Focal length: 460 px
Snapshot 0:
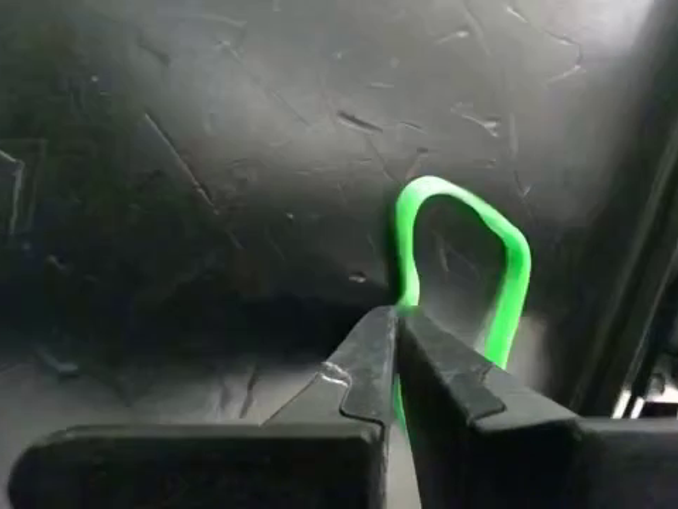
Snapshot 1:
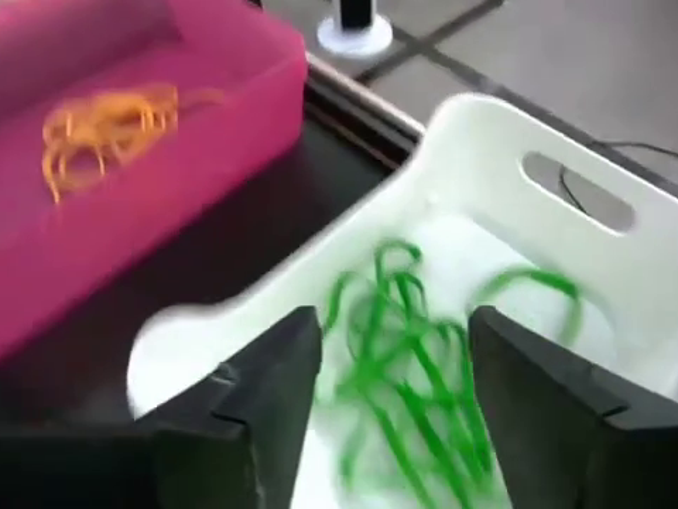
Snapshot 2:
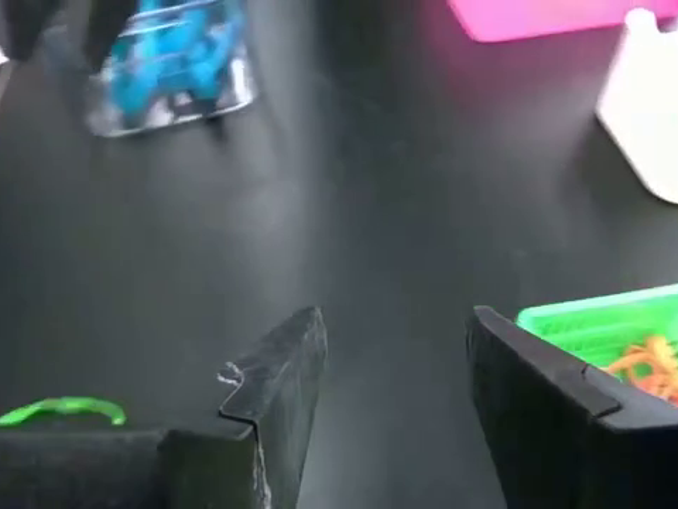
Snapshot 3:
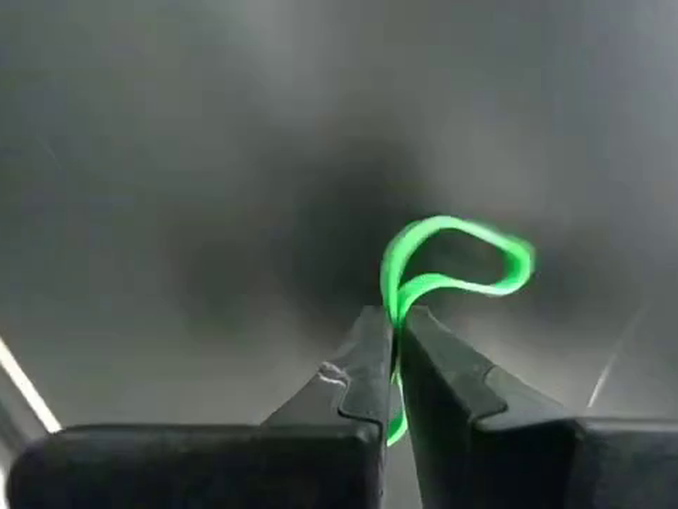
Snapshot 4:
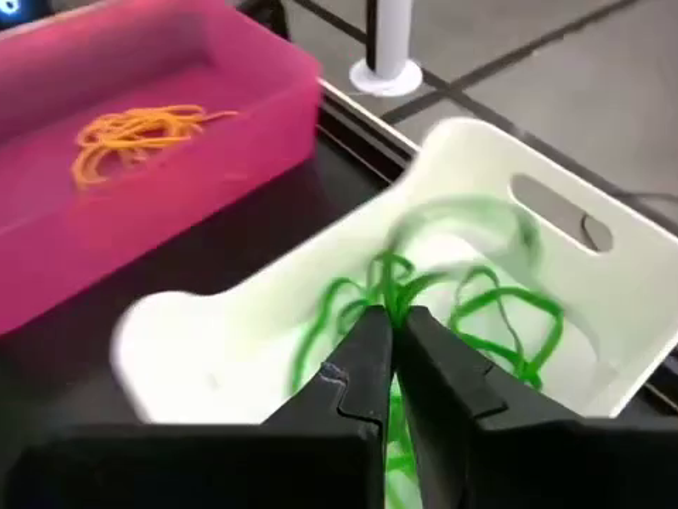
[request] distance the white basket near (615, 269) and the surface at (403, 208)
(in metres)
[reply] 0.103
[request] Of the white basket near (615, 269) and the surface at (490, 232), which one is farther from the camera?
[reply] surface at (490, 232)
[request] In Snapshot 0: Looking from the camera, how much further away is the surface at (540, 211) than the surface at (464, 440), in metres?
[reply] 0.061
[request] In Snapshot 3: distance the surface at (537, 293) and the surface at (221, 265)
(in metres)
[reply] 0.084
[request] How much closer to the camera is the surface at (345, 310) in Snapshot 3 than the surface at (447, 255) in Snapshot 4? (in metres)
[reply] 0.140
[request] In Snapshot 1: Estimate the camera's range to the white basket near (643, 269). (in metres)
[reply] 0.197
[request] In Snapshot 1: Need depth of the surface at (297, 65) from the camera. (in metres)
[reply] 0.264
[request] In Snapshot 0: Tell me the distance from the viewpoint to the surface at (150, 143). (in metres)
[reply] 0.073
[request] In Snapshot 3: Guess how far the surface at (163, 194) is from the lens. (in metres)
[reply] 0.122
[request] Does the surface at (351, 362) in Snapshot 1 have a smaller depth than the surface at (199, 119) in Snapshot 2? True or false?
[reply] True
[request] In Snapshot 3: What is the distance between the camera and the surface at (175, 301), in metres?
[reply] 0.126
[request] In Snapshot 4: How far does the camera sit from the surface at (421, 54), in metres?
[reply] 2.016
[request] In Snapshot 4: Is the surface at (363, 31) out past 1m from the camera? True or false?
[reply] True
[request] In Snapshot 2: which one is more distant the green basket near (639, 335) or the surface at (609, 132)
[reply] surface at (609, 132)
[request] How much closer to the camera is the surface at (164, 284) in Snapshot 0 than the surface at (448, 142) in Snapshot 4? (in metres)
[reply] 0.151
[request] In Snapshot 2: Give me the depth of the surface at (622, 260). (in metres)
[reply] 0.313
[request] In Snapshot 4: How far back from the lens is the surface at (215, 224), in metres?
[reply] 0.303
